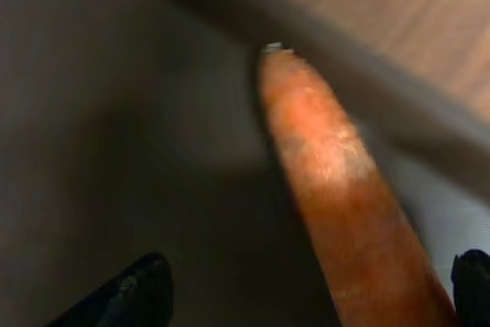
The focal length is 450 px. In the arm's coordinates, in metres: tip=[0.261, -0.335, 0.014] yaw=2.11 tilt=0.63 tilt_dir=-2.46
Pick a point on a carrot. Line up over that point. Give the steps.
Carrot: at (394, 307)
Going straight down, the gripper lands at: (317, 260)
Offset right in the picture: about 0.018 m
Offset up in the picture: about -0.005 m
Picture right, in the arm's axes = (cos(yaw), sin(yaw)) = (cos(2.11), sin(2.11)) = (-0.513, 0.858)
Picture up, in the arm's axes = (-sin(yaw), cos(yaw)) = (-0.858, -0.513)
Move = offset right * picture right + offset up * picture up = 0.018 * (-0.513, 0.858) + (-0.005) * (-0.858, -0.513) = (-0.005, 0.018) m
New position = tip + move = (0.261, -0.335) + (-0.005, 0.018) = (0.256, -0.317) m
Distance to move = sqrt((-0.005)^2 + 0.018^2) = 0.019 m
Lined up already (within 0.02 m)? 0.019 < 0.02, so yes
